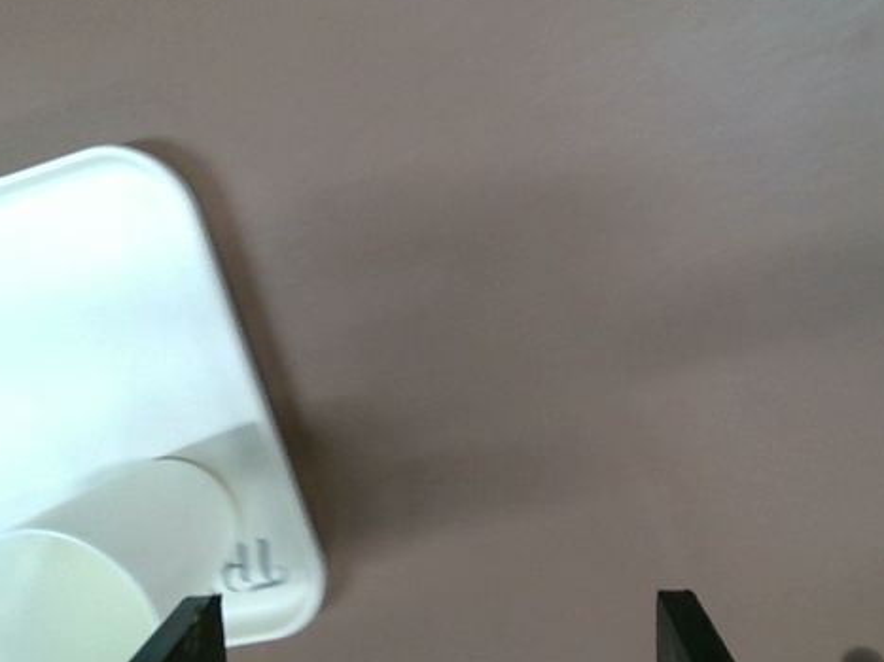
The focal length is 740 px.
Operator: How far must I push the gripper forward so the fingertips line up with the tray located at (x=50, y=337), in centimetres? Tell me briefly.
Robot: Estimated 14.9 cm.
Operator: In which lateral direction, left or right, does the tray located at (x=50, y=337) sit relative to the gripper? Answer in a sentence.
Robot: The answer is left.
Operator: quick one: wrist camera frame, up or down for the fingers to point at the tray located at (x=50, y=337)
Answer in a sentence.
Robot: Camera frame says up.
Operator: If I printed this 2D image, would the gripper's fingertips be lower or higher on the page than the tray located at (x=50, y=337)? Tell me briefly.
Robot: The gripper's fingertips are lower in the 2D image.
